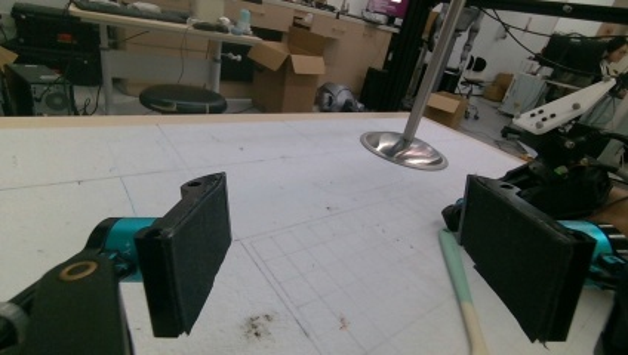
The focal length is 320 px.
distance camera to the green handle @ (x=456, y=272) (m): 0.28
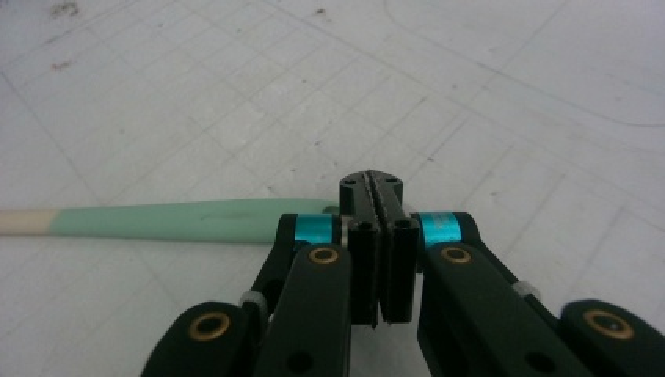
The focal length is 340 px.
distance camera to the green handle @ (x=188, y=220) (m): 0.12
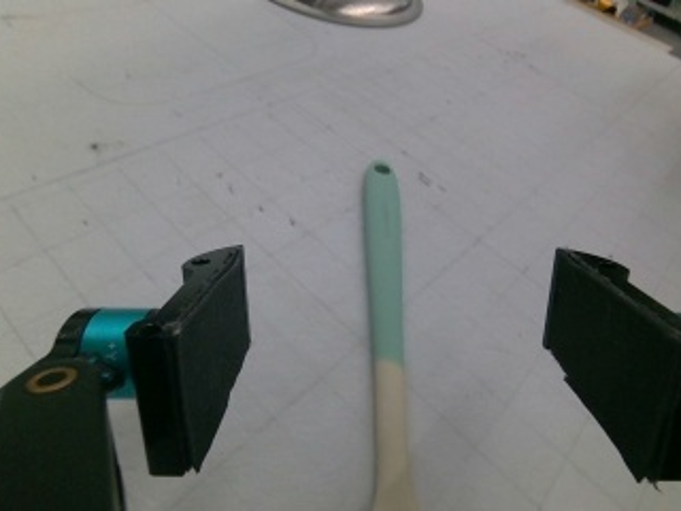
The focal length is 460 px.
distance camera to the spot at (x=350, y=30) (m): 0.32
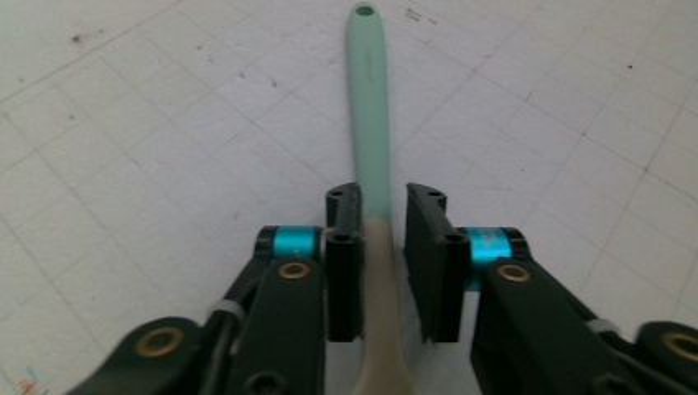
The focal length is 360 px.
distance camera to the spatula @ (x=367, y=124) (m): 0.13
